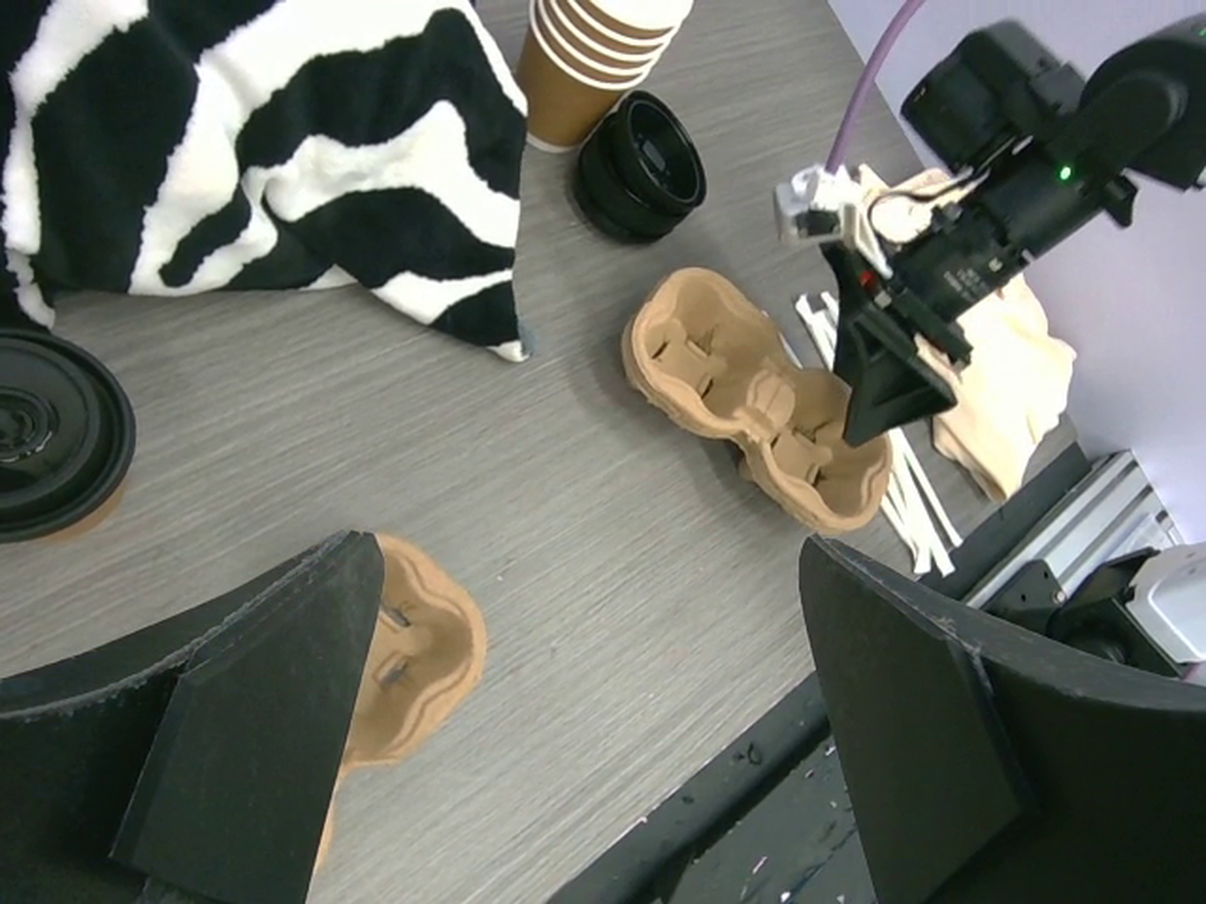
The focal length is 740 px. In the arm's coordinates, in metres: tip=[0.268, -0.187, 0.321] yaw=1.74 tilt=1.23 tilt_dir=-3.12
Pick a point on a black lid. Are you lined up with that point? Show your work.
Black lid: at (65, 409)
Going straight down, the gripper lands at: (378, 649)
Error right in the image: about -0.145 m
Error up in the image: about 0.083 m
Image right, in the arm's axes = (cos(yaw), sin(yaw)) = (cos(1.74), sin(1.74)) = (-0.168, 0.986)
Image up, in the arm's axes = (-sin(yaw), cos(yaw)) = (-0.986, -0.168)
Move = error right * image right + error up * image up = -0.145 * (-0.168, 0.986) + 0.083 * (-0.986, -0.168) = (-0.057, -0.157) m
Goal = tip + move = (0.268, -0.187) + (-0.057, -0.157) = (0.211, -0.344) m
Length of the move = sqrt((-0.057)^2 + (-0.157)^2) = 0.167 m
Lined up (within 0.02 m)? 0.167 >= 0.02, so no
